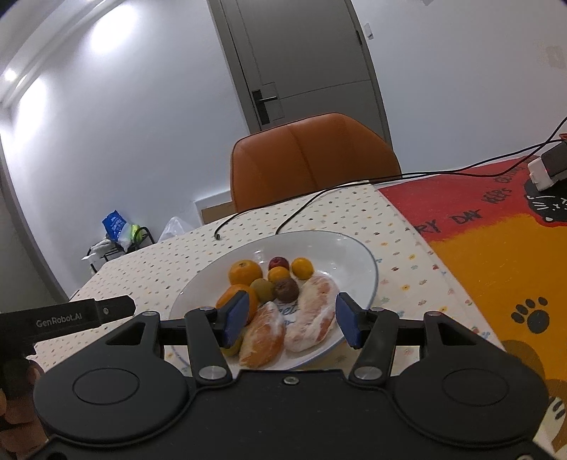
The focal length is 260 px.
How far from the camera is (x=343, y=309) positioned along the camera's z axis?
112mm

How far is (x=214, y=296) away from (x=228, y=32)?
174.5 cm

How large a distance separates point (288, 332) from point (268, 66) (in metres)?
1.675

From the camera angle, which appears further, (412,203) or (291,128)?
(291,128)

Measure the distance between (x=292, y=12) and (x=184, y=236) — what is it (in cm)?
162.2

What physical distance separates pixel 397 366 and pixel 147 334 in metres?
0.170

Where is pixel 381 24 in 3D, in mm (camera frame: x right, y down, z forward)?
(487, -1133, 1031)

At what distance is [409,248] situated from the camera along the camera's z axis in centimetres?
28.5

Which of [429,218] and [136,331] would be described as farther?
[429,218]

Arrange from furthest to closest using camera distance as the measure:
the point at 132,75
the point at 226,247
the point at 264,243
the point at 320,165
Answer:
the point at 132,75 > the point at 320,165 > the point at 226,247 > the point at 264,243

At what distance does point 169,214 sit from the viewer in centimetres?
181.9

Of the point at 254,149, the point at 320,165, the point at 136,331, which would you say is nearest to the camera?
the point at 136,331

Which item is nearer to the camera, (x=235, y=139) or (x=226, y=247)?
(x=226, y=247)

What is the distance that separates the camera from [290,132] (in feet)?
2.372

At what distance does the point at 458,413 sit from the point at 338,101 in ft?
5.771

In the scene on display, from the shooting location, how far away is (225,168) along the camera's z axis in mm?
1704

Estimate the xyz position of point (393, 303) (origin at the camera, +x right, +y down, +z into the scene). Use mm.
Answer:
(94, 64, 226)

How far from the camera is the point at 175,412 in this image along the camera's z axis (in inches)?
1.59

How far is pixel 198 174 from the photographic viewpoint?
1.711 metres

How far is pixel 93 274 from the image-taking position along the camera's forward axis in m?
1.795

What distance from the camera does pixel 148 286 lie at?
1.301 feet

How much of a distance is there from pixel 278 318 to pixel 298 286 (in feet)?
0.196

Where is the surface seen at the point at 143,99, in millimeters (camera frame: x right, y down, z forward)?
(-1031, -938, 1460)
